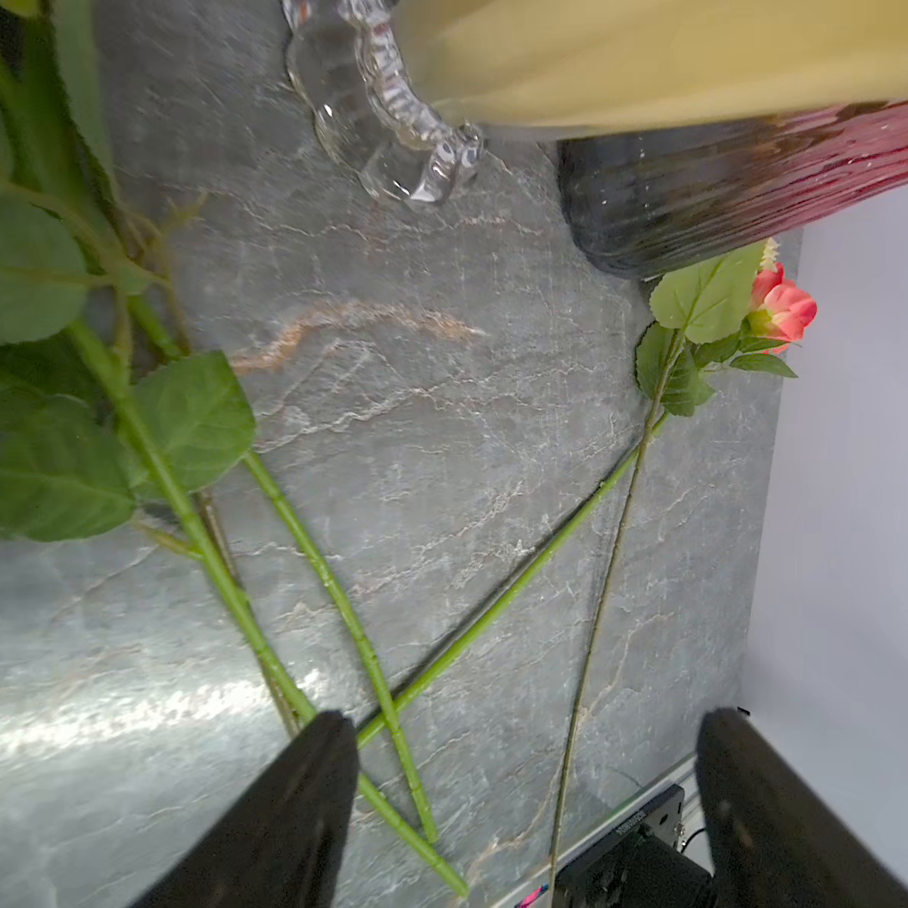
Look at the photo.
Q1. hand lined up w/ the leaf at (45, 489) to within 4.7 centimeters?
A1. No

Q2. how far sideways is the green stem at (96, 354) from the tool tip
Report lengths in cm.
A2. left 11.0

Q3. right of the claw: the flower at (782, 307)?
A3. Yes

Q4. Measured only along the gripper's pointing direction, how far away from the fingertips is the green stem at (96, 354), in cm?
A4. 6.6

Q5. Forward gap along the approach axis between gripper tips and the leaf at (45, 489), in cm?
A5. 3.9

Q6. To point my fingers straight at the green stem at (96, 354), up or down in my image?
A6. up

